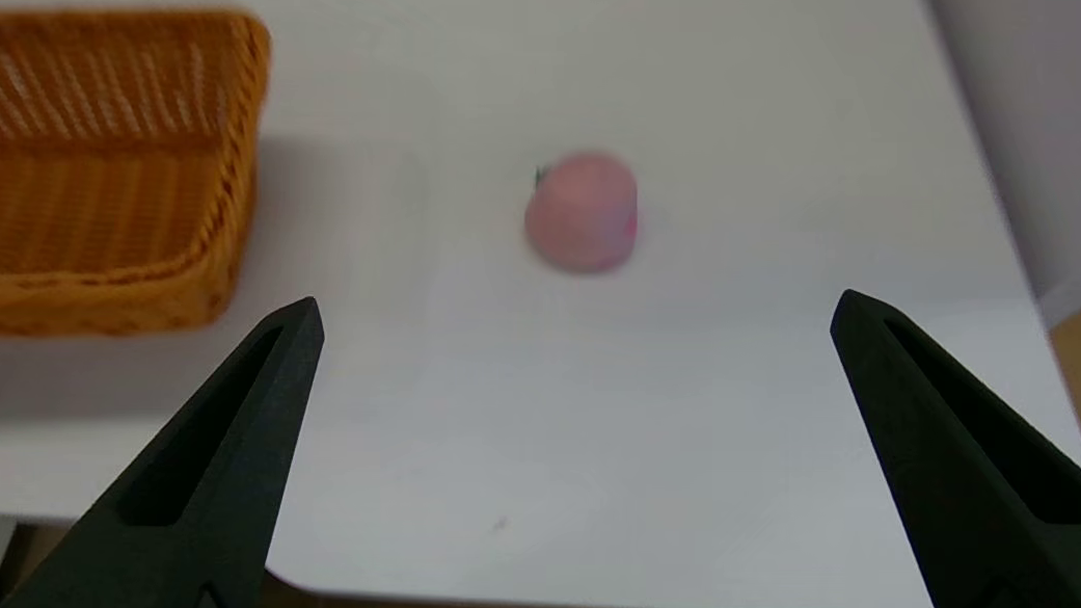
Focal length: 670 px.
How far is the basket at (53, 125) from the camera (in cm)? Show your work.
Actual span ≈ 17.9 cm
Opposite edges: (58, 12), (58, 334)
Span in pixels = 334 - 12 = 322 px
Depth = focal length · actual span / span in pixels = 670 · 17.9 / 322 = 37.2 cm
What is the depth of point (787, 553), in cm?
30.0
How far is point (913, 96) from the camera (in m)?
0.450
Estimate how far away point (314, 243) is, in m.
0.390
